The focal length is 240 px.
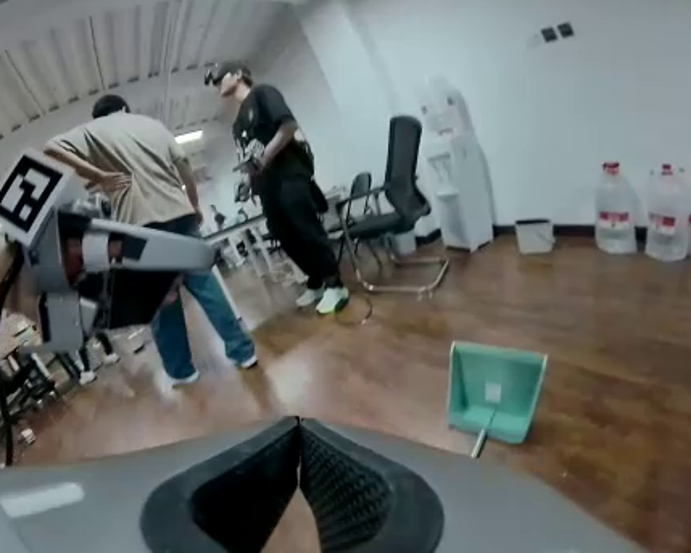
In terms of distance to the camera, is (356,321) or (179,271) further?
(356,321)

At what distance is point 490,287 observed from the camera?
48.44 inches

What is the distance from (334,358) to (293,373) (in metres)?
0.20

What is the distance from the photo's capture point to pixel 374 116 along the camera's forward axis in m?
1.95

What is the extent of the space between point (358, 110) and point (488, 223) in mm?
1431

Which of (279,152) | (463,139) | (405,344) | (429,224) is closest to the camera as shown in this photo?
(405,344)

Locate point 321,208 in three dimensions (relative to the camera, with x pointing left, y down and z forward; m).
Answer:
(0.144, -0.427, 1.515)

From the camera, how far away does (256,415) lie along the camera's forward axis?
0.81m

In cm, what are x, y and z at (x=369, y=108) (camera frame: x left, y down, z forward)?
(-24.6, -143.1, 193.0)

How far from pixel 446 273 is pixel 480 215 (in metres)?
0.59

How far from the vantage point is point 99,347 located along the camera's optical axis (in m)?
1.63

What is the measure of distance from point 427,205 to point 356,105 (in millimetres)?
1245

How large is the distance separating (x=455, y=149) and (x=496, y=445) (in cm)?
167.2

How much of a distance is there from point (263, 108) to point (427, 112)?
1.14 metres

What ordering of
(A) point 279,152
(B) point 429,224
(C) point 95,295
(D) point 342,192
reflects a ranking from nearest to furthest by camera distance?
1. (C) point 95,295
2. (A) point 279,152
3. (B) point 429,224
4. (D) point 342,192

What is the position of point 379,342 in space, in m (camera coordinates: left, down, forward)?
(-0.156, 0.292, 1.073)

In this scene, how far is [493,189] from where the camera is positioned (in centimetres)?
175.4

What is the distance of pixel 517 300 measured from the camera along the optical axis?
3.460 feet

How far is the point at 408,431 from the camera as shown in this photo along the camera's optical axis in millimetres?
627

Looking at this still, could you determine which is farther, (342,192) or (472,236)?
(342,192)

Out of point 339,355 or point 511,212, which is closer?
point 339,355

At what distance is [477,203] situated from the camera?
1701mm

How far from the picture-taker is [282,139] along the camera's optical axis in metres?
1.18
